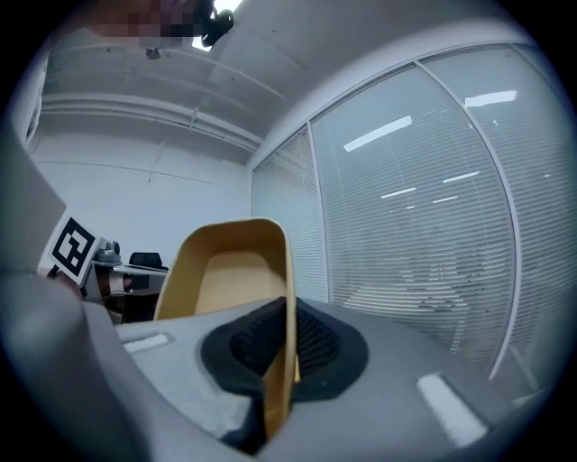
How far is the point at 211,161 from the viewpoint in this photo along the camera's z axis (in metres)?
1.829

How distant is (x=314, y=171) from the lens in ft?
3.525

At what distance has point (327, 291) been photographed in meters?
0.878

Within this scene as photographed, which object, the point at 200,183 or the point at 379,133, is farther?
the point at 200,183

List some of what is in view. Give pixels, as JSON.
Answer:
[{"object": "container", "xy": [231, 271]}]

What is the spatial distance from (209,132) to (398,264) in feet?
8.014

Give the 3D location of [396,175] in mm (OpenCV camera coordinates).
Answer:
(598, -303, 620)

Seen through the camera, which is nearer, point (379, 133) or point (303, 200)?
point (379, 133)

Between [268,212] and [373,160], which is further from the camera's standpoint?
[268,212]

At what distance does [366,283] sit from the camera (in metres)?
0.708

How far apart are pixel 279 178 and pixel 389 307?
146.3 cm

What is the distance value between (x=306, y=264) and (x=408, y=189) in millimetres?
866

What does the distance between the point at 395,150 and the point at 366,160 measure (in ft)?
0.623

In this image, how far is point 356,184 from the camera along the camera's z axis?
2.639ft

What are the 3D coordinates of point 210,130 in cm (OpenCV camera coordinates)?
(-109.1, -136.3, 147.2)

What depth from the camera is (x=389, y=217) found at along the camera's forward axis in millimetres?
646

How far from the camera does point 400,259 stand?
0.587 meters

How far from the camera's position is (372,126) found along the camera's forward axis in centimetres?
70.9
